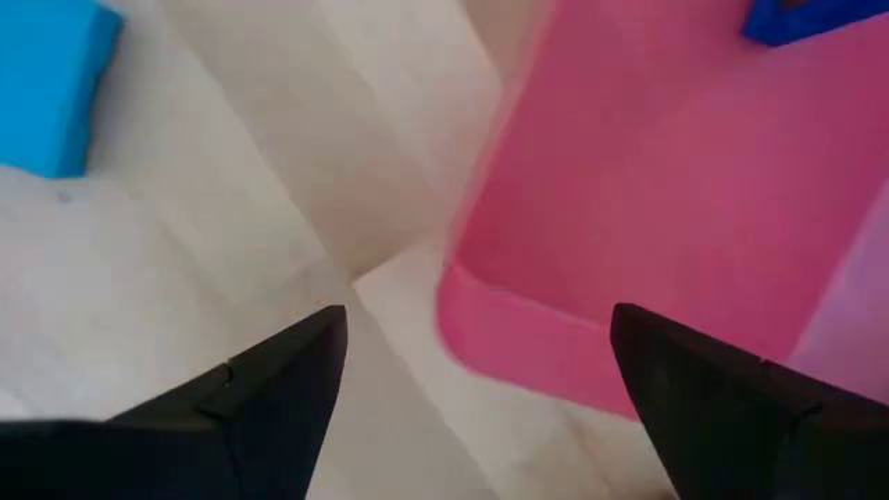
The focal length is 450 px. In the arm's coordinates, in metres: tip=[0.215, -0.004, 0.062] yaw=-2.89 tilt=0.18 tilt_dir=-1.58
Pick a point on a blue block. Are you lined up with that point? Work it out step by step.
Blue block: pixel (52, 85)
Spot straight below the gripper: (459, 258)
Gap right in the image: about -0.137 m
Gap up in the image: about 0.064 m
Image right, in the arm's axes = (cos(yaw), sin(yaw)) = (cos(-2.89), sin(-2.89)) = (-0.969, -0.249)
Image up, in the arm's axes = (-sin(yaw), cos(yaw)) = (0.249, -0.969)
Move = gap right * image right + gap up * image up = -0.137 * (-0.969, -0.249) + 0.064 * (0.249, -0.969) = (0.149, -0.028) m
Goal = tip + move = (0.215, -0.004) + (0.149, -0.028) = (0.364, -0.032) m
Distance to move = sqrt(0.149^2 + (-0.028)^2) = 0.152 m
Lined up (within 0.02 m)? 0.152 >= 0.02, so no
